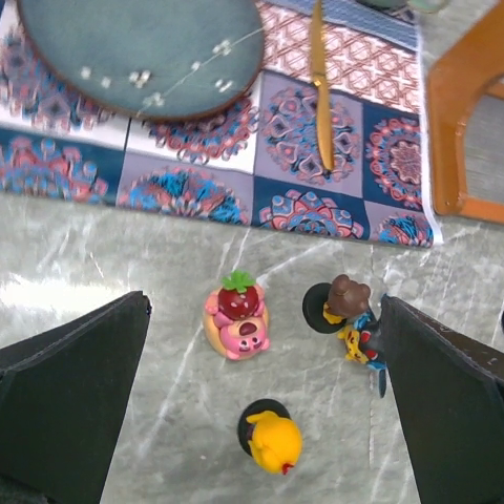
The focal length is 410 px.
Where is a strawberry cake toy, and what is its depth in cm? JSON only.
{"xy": [235, 319], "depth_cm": 31.5}
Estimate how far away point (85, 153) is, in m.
0.342
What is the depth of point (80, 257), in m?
0.325
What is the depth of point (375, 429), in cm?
37.0
